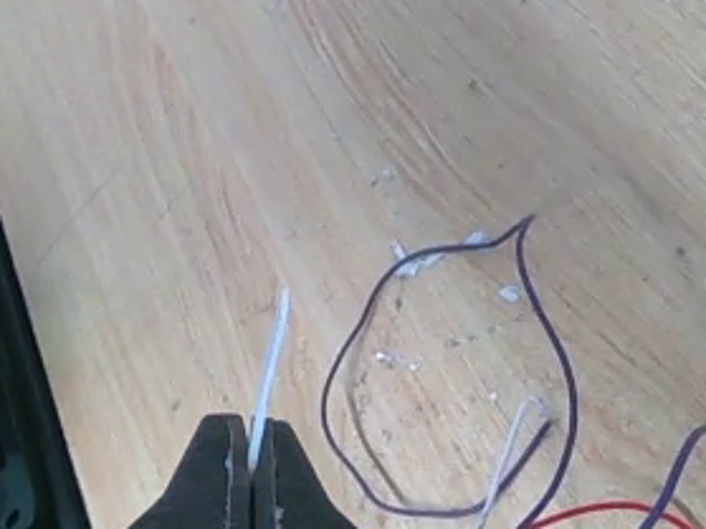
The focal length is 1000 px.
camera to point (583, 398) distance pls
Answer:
~30.0 centimeters
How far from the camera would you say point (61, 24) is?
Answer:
~57.0 centimeters
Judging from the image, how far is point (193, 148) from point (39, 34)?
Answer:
~19.0 centimeters
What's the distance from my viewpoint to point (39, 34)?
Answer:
~58.4 centimeters
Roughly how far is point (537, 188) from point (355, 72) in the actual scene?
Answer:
~10.6 centimeters
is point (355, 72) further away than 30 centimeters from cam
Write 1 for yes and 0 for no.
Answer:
1
